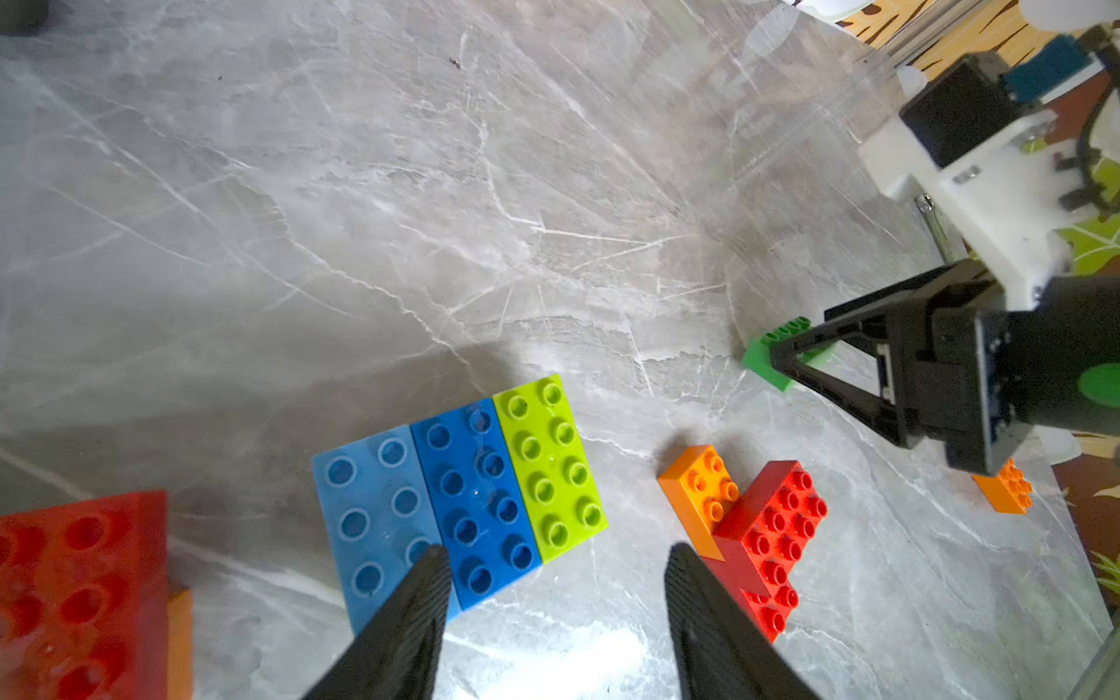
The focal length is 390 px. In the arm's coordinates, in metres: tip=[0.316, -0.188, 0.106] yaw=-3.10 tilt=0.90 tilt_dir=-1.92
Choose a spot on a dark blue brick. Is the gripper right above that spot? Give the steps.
Dark blue brick: at (478, 497)
Going straight down, the gripper lands at: (492, 543)
Offset right in the image ~ -0.006 m
Offset up in the image ~ 0.014 m
Image right, in the arm's axes = (cos(yaw), sin(yaw)) = (cos(-3.10), sin(-3.10)) = (-0.999, -0.042)
Image up, in the arm's axes = (-sin(yaw), cos(yaw)) = (0.042, -0.999)
Move = offset right * image right + offset up * image up = -0.006 * (-0.999, -0.042) + 0.014 * (0.042, -0.999) = (0.007, -0.014) m
New position = tip + move = (0.316, -0.188) + (0.007, -0.014) = (0.323, -0.202) m
Length of the move = sqrt(0.007**2 + (-0.014)**2) = 0.016 m
Lined up (within 0.02 m)? 0.016 < 0.02, so yes
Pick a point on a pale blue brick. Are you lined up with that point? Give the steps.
Pale blue brick: at (368, 502)
Going straight down, the gripper lands at: (492, 543)
Offset right in the image ~ -0.043 m
Offset up in the image ~ 0.013 m
Image right, in the arm's axes = (cos(yaw), sin(yaw)) = (cos(-3.10), sin(-3.10)) = (-0.999, -0.042)
Image up, in the arm's axes = (-sin(yaw), cos(yaw)) = (0.042, -0.999)
Move = offset right * image right + offset up * image up = -0.043 * (-0.999, -0.042) + 0.013 * (0.042, -0.999) = (0.044, -0.011) m
New position = tip + move = (0.316, -0.188) + (0.044, -0.011) = (0.360, -0.199) m
Length of the move = sqrt(0.044**2 + (-0.011)**2) = 0.045 m
Lined up (within 0.02 m)? 0.045 >= 0.02, so no
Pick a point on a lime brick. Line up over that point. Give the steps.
Lime brick: at (554, 466)
Going straight down, the gripper lands at: (492, 543)
Offset right in the image ~ 0.024 m
Offset up in the image ~ 0.025 m
Image right, in the arm's axes = (cos(yaw), sin(yaw)) = (cos(-3.10), sin(-3.10)) = (-0.999, -0.042)
Image up, in the arm's axes = (-sin(yaw), cos(yaw)) = (0.042, -0.999)
Move = offset right * image right + offset up * image up = 0.024 * (-0.999, -0.042) + 0.025 * (0.042, -0.999) = (-0.023, -0.026) m
New position = tip + move = (0.316, -0.188) + (-0.023, -0.026) = (0.293, -0.214) m
Length of the move = sqrt((-0.023)**2 + (-0.026)**2) = 0.035 m
Already lined up (within 0.02 m)? 0.035 >= 0.02, so no
